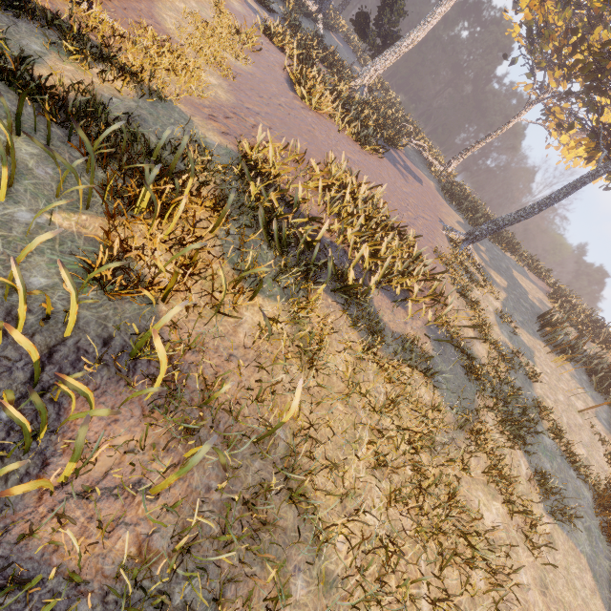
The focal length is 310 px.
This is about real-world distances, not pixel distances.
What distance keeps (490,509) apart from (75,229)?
8.14 meters

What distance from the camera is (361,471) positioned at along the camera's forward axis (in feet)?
14.6

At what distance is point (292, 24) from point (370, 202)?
73.3ft

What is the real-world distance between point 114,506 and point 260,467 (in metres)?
1.48

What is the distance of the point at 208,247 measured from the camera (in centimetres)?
508

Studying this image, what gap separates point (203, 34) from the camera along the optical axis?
39.0 feet

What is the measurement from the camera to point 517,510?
6.21 meters

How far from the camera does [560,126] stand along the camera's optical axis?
17484mm

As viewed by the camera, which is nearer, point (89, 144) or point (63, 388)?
point (63, 388)

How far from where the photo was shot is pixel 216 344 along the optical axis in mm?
4148

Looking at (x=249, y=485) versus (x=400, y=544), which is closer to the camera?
(x=249, y=485)

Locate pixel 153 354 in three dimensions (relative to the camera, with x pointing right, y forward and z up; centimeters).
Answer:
(-176, 354, -57)

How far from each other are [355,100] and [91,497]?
25347mm

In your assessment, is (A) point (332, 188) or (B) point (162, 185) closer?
(B) point (162, 185)

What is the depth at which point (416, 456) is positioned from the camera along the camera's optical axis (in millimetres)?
5191

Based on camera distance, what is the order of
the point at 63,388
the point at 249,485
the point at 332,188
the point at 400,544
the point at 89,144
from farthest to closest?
the point at 332,188
the point at 400,544
the point at 89,144
the point at 249,485
the point at 63,388

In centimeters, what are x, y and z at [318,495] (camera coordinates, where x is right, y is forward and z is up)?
(16, 382, -238)

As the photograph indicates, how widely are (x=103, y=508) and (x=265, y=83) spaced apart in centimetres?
1499

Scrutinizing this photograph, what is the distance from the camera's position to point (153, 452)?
118 inches

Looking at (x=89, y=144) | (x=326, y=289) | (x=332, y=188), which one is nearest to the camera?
(x=89, y=144)

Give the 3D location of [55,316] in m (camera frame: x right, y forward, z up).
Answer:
(-2.56, 3.13, -0.11)

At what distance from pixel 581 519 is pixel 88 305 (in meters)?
11.2

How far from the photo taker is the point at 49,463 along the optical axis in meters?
2.51
